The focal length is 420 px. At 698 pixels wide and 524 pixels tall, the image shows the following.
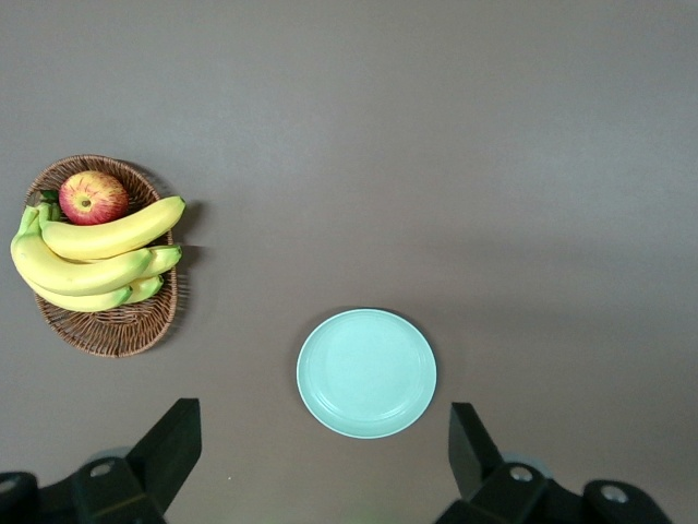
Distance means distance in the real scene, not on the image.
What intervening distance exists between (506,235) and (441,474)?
1.254 feet

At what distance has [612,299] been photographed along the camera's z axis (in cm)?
59.4

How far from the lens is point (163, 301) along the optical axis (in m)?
0.596

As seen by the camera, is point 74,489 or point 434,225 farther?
point 434,225

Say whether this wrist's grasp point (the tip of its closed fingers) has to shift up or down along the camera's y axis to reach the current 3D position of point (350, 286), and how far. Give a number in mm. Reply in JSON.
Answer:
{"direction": "up", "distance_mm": 34}

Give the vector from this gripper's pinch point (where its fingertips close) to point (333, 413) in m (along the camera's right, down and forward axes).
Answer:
(-0.019, 0.156, 0.467)

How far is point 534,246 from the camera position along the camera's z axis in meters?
0.583

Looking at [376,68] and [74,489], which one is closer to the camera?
[74,489]

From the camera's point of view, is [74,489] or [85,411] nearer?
[74,489]

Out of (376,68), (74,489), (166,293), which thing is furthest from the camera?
(166,293)

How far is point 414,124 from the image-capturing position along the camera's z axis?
0.558 m

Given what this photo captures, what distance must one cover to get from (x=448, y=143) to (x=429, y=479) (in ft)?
1.664

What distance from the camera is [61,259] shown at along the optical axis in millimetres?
522

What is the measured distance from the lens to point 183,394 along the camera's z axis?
0.648 metres

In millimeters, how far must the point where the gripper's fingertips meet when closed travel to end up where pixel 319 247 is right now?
441

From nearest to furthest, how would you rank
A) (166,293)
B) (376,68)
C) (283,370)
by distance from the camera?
(376,68), (166,293), (283,370)

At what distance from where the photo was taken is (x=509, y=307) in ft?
1.973

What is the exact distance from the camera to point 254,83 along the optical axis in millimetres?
554

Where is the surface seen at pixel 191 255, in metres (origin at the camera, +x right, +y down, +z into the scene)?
(-0.230, -0.015, 0.603)

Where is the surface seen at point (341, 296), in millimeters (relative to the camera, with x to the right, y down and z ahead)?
(-15, 42, 607)

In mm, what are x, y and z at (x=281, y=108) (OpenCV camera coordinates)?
(-94, -210, 560)

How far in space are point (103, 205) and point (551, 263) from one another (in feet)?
1.966

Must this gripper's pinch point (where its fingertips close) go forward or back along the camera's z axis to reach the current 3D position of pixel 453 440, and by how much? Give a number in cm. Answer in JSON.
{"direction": "back", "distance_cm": 2.0}

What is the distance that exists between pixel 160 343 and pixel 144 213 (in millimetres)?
213

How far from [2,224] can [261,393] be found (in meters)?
0.445

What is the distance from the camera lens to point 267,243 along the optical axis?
0.597 m

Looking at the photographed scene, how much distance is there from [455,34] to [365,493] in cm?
68.0
